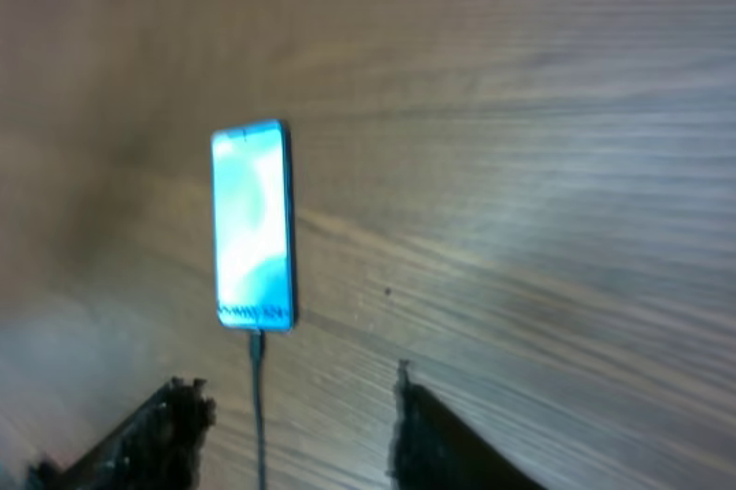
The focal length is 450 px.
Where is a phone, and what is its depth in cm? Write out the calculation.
Location: (251, 198)
Edge pixels: (249, 125), (256, 328)
Apparent size = √((256 − 249)² + (328 − 125)²) = 203 px
Physical size ≈ 16.3 cm
Depth = focal length × physical size / apparent size = 450 × 16.3 / 203 = 36.1 cm
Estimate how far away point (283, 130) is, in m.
0.34
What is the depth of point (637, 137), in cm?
23.4
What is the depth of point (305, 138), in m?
0.34
